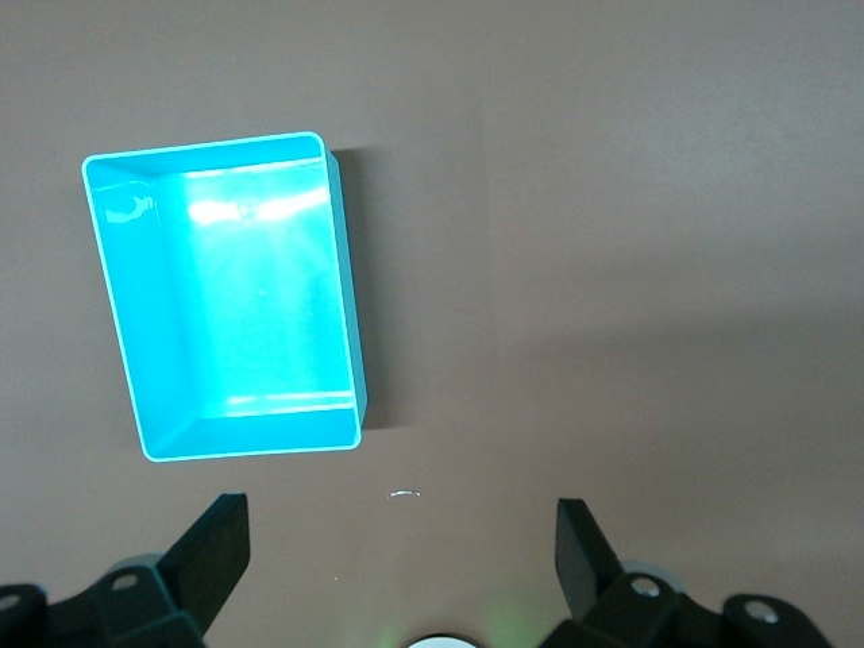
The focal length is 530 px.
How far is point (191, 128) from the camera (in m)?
0.591
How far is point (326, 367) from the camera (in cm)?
64.3
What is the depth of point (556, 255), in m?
0.605
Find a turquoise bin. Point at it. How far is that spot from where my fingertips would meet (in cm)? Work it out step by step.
Where the fingertips would meet: at (403, 527), depth ~ 16.4 cm
Turquoise bin: at (223, 239), depth ~ 61.6 cm
Ahead = object depth - fingertip depth = 61.6 - 16.4 = 45.2 cm
Right of the fingertips ~ -24.1 cm
Down from the fingertips ~ -16.9 cm
Distance = sqrt(ahead**2 + right**2 + down**2) = sqrt(45.2**2 + (-24.1)**2 + (-16.9)**2) = 53.9 cm
